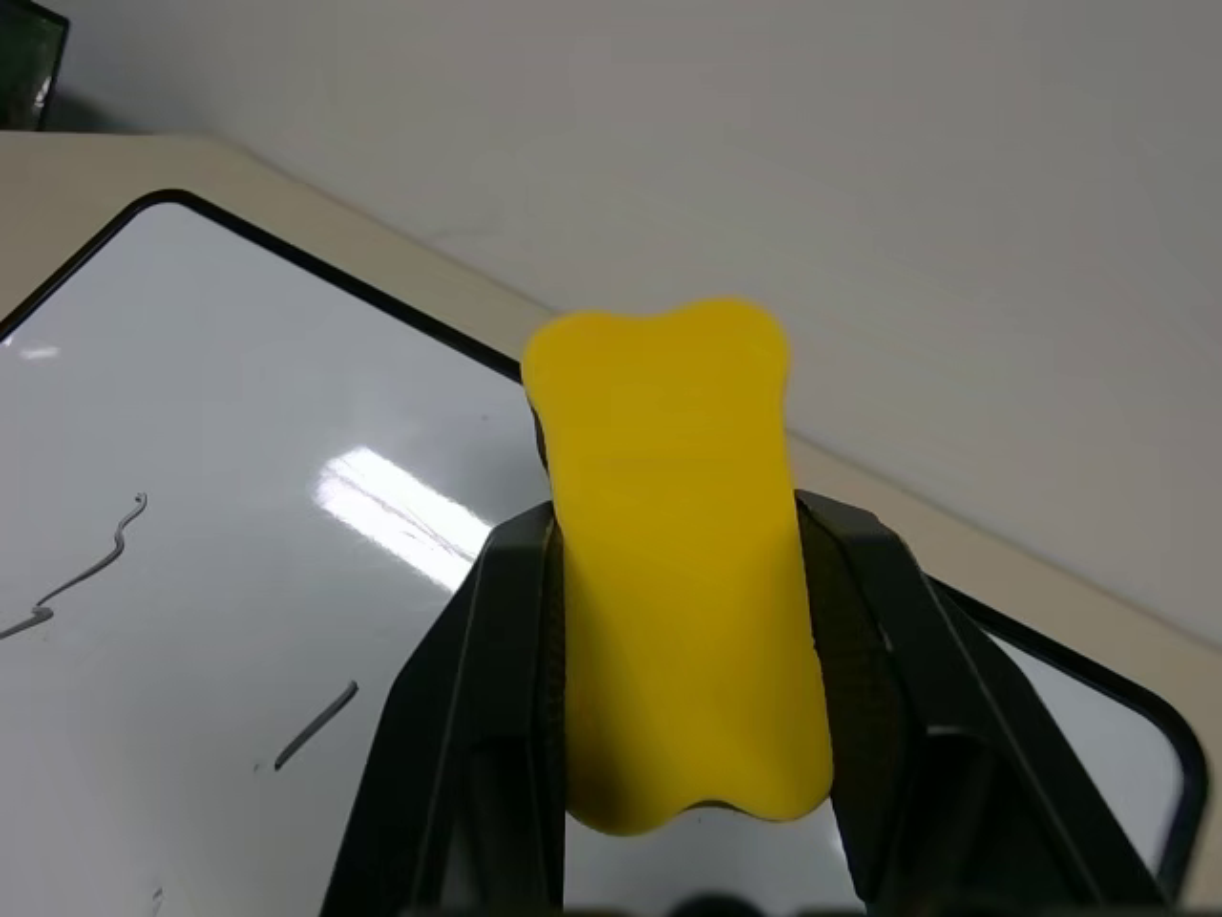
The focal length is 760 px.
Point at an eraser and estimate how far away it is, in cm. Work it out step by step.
Position in the image: (680, 574)
Opposite edges: (651, 315), (703, 803)
Size in pixels = sqrt((703 - 651)^2 + (803 - 315)^2) = 491 px
Real size ≈ 6.1 cm
Depth = focal length * real size / size in pixels = 760 * 6.1 / 491 = 9.4 cm
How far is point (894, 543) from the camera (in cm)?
8.0
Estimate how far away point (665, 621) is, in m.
0.087
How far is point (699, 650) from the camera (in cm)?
8.6
